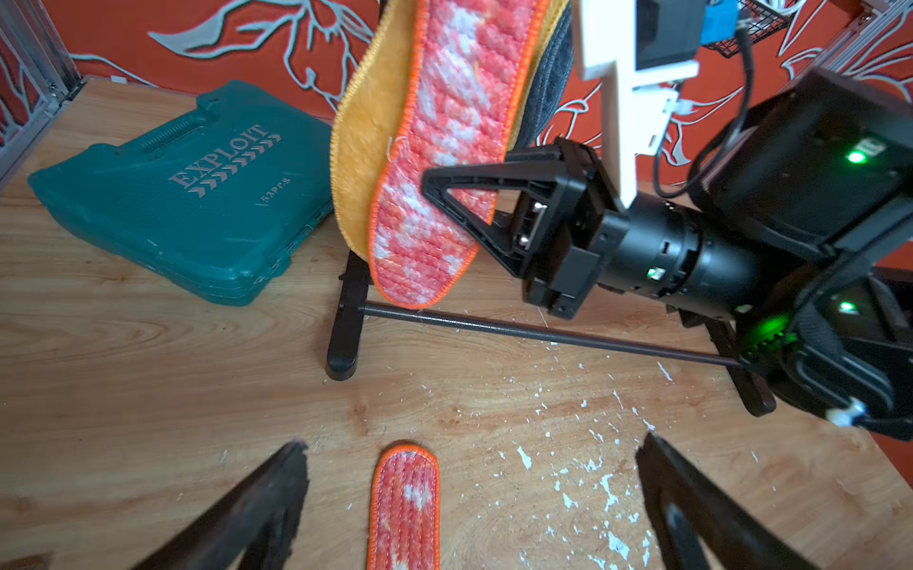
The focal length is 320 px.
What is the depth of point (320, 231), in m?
0.388
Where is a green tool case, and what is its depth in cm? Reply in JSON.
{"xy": [204, 200], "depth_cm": 29.9}
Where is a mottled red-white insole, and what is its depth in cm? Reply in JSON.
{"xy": [477, 38], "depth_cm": 15.0}
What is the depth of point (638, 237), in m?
0.167
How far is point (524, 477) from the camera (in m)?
0.309
